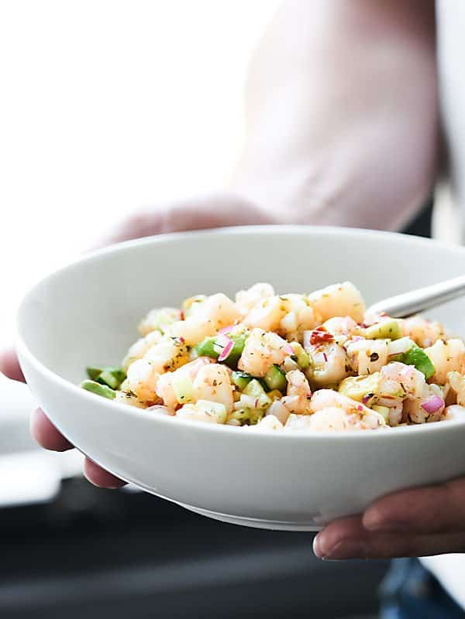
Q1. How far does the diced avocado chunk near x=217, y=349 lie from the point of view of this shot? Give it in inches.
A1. Looks like 23.6 in.

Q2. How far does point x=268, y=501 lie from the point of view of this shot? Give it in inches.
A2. Roughly 20.7 in from the viewpoint.

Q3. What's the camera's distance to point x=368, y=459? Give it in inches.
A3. 20.1 in or so.

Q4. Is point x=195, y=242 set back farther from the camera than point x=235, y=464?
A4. Yes.

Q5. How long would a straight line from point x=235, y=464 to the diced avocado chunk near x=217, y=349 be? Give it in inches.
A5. Best guess: 3.8 in.

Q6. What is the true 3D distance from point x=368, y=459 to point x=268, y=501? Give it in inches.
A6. 1.7 in or so.

